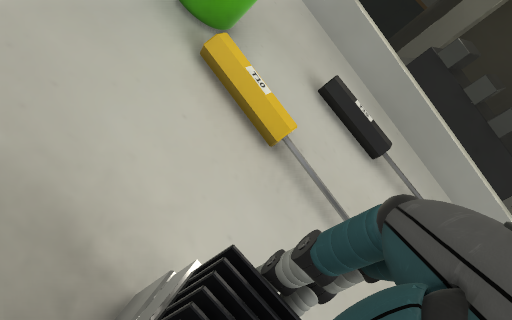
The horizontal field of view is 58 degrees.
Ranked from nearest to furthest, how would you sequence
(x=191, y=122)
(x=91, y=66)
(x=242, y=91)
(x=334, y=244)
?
(x=334, y=244)
(x=91, y=66)
(x=191, y=122)
(x=242, y=91)

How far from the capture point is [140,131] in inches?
10.19

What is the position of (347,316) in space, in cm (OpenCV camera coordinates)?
(1.6, 2.7, 8.0)

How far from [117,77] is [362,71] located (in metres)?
0.56

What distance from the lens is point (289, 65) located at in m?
0.45

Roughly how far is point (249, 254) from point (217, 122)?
9.7 cm

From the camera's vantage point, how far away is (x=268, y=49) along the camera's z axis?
437mm

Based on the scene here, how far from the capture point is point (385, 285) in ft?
1.15

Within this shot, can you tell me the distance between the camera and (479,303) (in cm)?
6.8

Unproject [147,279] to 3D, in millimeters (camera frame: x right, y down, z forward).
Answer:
(-50, 55, 210)

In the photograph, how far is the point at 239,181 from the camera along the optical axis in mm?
296

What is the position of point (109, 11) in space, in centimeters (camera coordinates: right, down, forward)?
(-9.5, -9.7, 29.9)

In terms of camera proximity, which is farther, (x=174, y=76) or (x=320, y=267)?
(x=174, y=76)

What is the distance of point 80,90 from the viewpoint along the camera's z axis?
0.802 feet

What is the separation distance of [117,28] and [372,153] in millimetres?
274

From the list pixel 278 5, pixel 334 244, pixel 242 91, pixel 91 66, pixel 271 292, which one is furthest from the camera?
pixel 278 5

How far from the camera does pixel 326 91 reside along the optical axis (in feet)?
1.49

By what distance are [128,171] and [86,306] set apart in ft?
0.24

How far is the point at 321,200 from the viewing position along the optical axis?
1.160 ft

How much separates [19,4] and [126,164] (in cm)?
10.6

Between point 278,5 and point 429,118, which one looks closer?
point 278,5

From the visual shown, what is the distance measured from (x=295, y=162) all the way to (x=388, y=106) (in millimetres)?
433

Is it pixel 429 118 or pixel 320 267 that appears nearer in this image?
pixel 320 267
